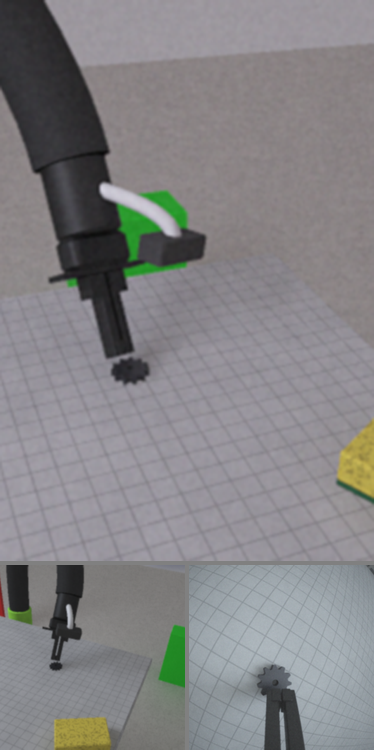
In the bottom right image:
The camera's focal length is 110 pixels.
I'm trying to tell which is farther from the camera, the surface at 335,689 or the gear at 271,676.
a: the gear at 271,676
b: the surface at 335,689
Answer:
b
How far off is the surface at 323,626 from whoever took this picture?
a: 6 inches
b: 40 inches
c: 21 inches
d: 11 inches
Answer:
a
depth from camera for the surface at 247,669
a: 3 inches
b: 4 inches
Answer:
b
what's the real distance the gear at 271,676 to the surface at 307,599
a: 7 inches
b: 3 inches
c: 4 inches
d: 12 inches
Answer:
c
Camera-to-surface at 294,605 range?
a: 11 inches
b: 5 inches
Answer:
b
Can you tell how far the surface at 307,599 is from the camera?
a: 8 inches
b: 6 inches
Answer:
b
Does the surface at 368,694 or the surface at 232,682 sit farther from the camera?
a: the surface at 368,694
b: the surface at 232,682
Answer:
a
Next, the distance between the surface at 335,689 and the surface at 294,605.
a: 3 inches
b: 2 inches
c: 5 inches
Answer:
c
